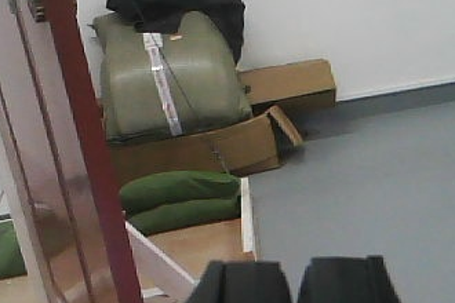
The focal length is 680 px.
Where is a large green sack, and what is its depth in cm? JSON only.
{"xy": [208, 99], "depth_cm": 290.0}
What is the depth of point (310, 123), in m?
3.592
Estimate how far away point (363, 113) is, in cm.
359.5
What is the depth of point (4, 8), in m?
1.233
